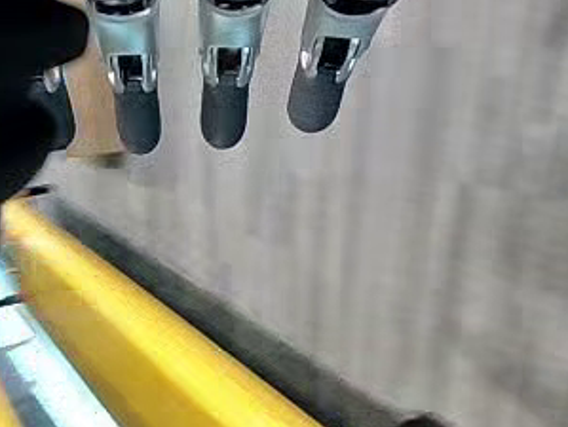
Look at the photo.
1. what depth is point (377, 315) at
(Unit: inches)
35 inches
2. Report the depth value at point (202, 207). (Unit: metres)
1.18 metres
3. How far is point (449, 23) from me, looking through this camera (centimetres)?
72 centimetres
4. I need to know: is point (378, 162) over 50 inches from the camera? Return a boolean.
False
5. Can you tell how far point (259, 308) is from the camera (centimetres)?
110 centimetres
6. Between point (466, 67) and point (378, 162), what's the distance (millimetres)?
169 millimetres
